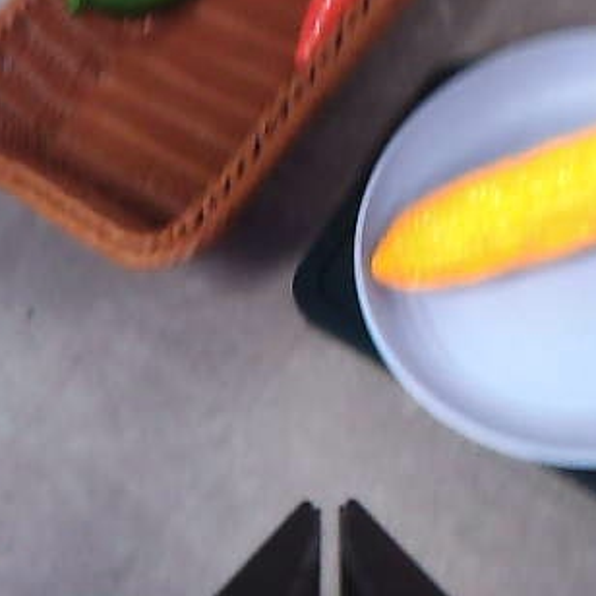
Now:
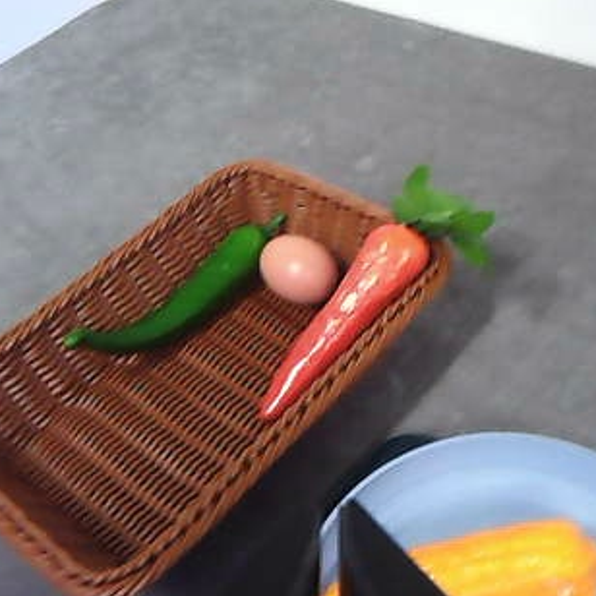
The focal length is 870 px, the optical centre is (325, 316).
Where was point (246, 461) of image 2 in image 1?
[283, 107]
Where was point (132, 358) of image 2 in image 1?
[147, 23]
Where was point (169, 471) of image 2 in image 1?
[205, 135]
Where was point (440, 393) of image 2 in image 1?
[495, 10]
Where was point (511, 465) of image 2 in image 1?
[582, 72]
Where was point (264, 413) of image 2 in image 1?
[298, 58]
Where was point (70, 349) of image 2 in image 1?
[77, 18]
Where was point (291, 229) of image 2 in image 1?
out of view
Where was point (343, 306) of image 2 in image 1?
out of view
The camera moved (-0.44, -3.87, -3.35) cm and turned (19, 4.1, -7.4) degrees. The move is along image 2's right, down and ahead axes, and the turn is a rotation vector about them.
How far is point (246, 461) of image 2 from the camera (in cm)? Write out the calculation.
In image 1: (283, 107)
Lens distortion: small
Corrected for the turn = (283, 107) rotated by (-19, -4.1, 7.4) degrees = (230, 391)
Disparity in y = 391 − 461 = -70 px
Pixels from centre = 391 − 316 = 75 px
Depth = (focal length × move down − pixels from centre × move ahead) / disparity = (870 × (-3.87) − 75 × (-3.35)) / (-70) = (-3366.9 − (-251.25)) / (-70) = -3115.65 / (-70) = 44.5 cm
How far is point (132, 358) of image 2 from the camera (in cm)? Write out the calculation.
In image 1: (147, 23)
Lens distortion: small
Corrected for the turn = (147, 23) rotated by (-19, -4.1, 7.4) degrees = (112, 296)
Disparity in y = 296 − 358 = -62 px
Pixels from centre = 296 − 316 = -20 px
Depth = (focal length × move down − pixels from centre × move ahead) / disparity = (870 × (-3.87) − (-20) × (-3.35)) / (-62) = (-3366.9 − 67) / (-62) = -3433.9 / (-62) = 55.4 cm
